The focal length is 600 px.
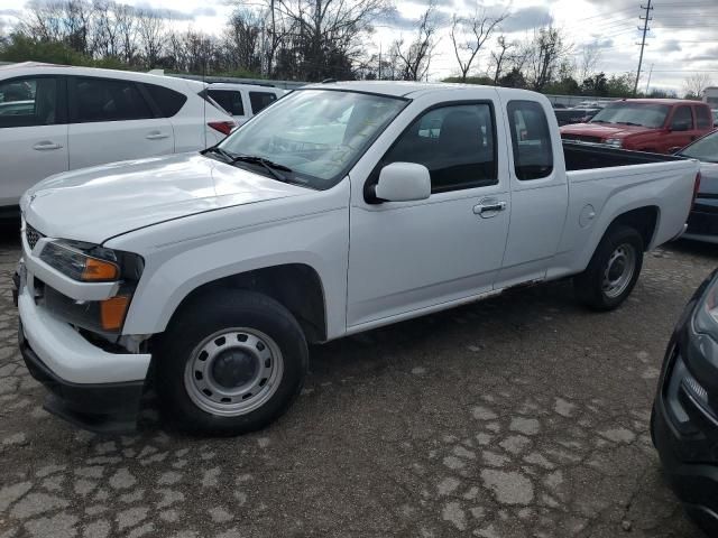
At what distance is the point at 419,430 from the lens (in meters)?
3.29

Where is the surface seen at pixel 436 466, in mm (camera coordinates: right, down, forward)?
(388, 986, 2992)

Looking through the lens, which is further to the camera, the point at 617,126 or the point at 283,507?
the point at 617,126

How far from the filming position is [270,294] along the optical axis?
330cm

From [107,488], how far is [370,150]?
7.04ft

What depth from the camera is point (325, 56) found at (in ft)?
119

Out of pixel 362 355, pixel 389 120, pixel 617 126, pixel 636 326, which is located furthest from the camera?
pixel 617 126

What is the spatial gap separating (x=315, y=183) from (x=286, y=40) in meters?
36.8

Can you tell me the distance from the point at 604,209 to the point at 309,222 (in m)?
2.75

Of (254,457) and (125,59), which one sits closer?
(254,457)

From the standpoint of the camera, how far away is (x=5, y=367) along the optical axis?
12.0 feet

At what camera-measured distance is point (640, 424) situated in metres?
3.52

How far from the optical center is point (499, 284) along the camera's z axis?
4.25 metres

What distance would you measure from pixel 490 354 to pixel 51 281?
2861 millimetres

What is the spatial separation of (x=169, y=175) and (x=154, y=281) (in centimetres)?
104

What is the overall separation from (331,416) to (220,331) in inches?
34.9

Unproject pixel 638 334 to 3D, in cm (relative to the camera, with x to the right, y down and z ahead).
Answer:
(226, 53, 485)

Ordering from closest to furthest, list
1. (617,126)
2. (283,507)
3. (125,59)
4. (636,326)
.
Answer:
(283,507) → (636,326) → (617,126) → (125,59)

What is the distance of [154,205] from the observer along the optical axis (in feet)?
9.43

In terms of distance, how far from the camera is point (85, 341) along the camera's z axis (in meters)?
2.71

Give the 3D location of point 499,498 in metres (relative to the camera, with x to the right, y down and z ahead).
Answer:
(0.66, 1.07, 2.80)

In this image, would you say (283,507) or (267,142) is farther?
(267,142)

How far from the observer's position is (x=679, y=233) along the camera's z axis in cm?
557
